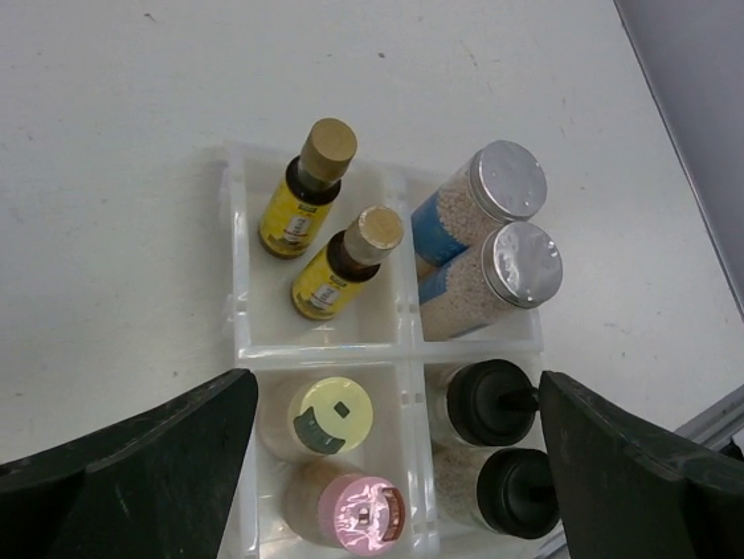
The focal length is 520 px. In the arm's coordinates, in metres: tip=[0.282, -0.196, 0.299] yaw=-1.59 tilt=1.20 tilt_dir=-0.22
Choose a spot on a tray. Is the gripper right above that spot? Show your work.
Tray: pixel (240, 239)
Spot straight below the gripper: (242, 430)
Error right in the picture ≈ -0.024 m
Error up in the picture ≈ 0.118 m
Picture right, in the arm's axes = (cos(yaw), sin(yaw)) = (cos(-1.59), sin(-1.59)) = (-0.019, -1.000)
Picture up, in the arm's axes = (-sin(yaw), cos(yaw)) = (1.000, -0.019)
Move = error right × picture right + error up × picture up = -0.024 × (-0.019, -1.000) + 0.118 × (1.000, -0.019) = (0.118, 0.022) m
Target = tip + move = (0.282, -0.196) + (0.118, 0.022) = (0.400, -0.174) m
Distance to move = √(0.118² + 0.022²) = 0.120 m
Lined up (within 0.02 m)? 0.120 ≥ 0.02, so no
